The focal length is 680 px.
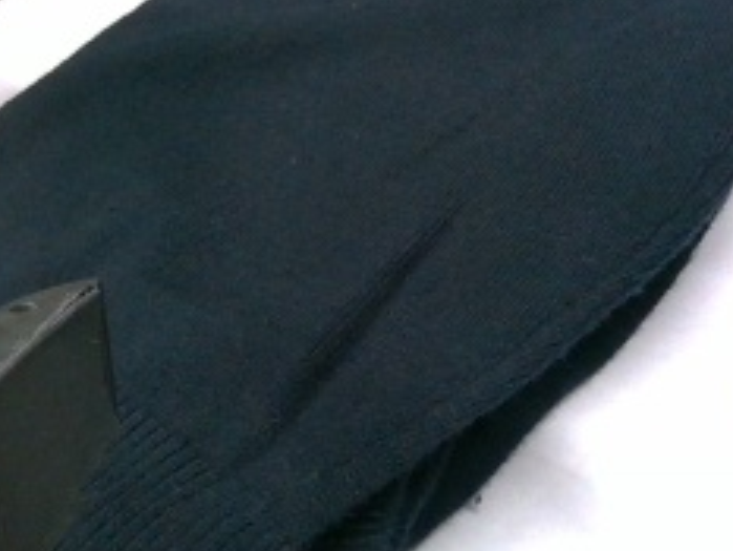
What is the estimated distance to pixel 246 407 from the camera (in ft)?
0.502

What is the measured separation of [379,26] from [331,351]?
12.3 centimetres

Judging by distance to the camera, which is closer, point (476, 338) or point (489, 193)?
point (476, 338)

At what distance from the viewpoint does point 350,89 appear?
0.215m

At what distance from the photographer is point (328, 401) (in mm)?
150

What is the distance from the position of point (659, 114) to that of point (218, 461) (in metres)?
0.138

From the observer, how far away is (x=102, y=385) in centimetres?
8.9

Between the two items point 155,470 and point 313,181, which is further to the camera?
point 313,181

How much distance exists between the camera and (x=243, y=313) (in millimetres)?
172

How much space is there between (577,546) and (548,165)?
0.303 feet

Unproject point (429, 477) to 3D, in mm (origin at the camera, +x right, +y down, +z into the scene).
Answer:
(12, 40, 136)

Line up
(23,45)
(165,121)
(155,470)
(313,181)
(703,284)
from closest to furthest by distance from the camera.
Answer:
1. (155,470)
2. (703,284)
3. (313,181)
4. (165,121)
5. (23,45)

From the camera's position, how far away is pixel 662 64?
18.7 cm

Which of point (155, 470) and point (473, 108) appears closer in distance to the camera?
point (155, 470)

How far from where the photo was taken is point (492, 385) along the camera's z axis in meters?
0.138

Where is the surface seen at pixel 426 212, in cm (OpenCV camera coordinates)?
(1.6, -1.6, 17.8)

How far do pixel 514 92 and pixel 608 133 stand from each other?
1.28 inches

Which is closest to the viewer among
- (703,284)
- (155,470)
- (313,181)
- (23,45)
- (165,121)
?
(155,470)

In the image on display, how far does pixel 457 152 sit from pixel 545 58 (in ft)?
0.145

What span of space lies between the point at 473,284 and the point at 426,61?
0.288 ft

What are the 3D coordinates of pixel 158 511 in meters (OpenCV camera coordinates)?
(-0.040, 0.045, 0.133)

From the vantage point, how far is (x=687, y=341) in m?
0.156

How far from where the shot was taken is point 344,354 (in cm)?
16.0
